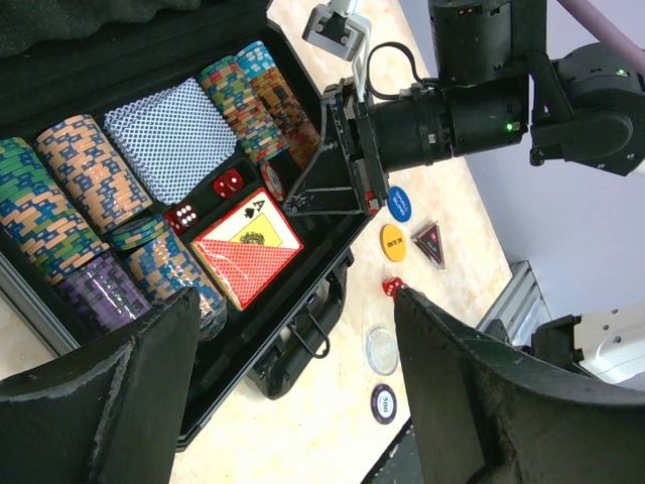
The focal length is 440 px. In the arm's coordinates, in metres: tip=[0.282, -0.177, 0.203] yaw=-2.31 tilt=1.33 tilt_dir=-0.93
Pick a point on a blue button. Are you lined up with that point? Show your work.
Blue button: at (400, 217)
Where the gripper would land if lowered straight down: (116, 358)
Offset right in the image ≈ 0.330 m
Offset up in the image ≈ 0.208 m
Image right, in the arm's axes = (cos(yaw), sin(yaw)) = (cos(-2.31), sin(-2.31)) = (-0.674, -0.739)
Image up, in the arm's axes = (-sin(yaw), cos(yaw)) = (0.739, -0.674)
Move = offset right × image right + offset up × image up = 0.330 × (-0.674, -0.739) + 0.208 × (0.739, -0.674) = (-0.069, -0.384) m
New position = tip + move = (0.282, -0.177) + (-0.069, -0.384) = (0.213, -0.561) m
Distance to move = √((-0.069)² + (-0.384)²) = 0.390 m
Lined up (within 0.02 m)? 0.390 ≥ 0.02, so no
